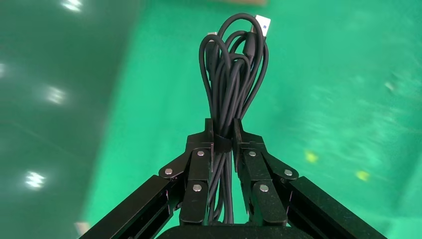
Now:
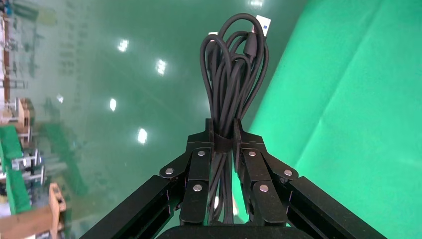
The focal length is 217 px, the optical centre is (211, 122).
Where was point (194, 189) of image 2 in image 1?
on the gripper
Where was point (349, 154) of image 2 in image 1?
hidden
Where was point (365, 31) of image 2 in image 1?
[188, 46]
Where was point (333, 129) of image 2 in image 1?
[178, 146]
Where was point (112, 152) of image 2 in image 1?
out of view
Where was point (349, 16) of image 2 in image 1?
[174, 32]
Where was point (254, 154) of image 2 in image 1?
on the gripper
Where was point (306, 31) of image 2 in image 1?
[140, 47]
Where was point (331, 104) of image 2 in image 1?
[172, 120]
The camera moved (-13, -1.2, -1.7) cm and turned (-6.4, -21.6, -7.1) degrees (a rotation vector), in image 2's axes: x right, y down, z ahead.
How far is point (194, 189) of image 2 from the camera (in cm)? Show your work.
Same point in image 1: it moves with the camera, so can't triangulate
Depth by eye: about 9.5 cm
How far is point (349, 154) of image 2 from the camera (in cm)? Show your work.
Same point in image 1: hidden, so can't triangulate
Depth by eye: about 35.6 cm
